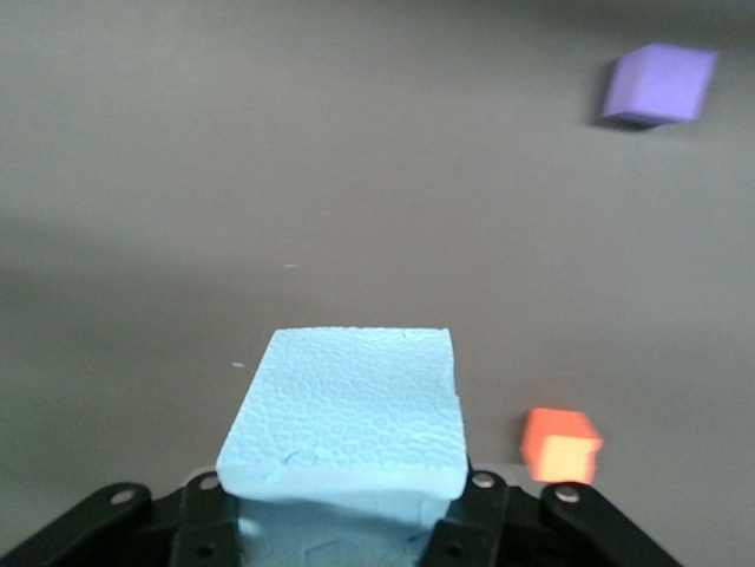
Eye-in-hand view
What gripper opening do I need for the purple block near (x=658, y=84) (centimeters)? My estimate is 9.2 cm.
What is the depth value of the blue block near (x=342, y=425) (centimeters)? Looks like 11.0 cm.
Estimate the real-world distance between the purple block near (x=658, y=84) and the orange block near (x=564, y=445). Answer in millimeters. I get 390 mm.
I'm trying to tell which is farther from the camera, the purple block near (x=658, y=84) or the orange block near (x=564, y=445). That's the orange block.
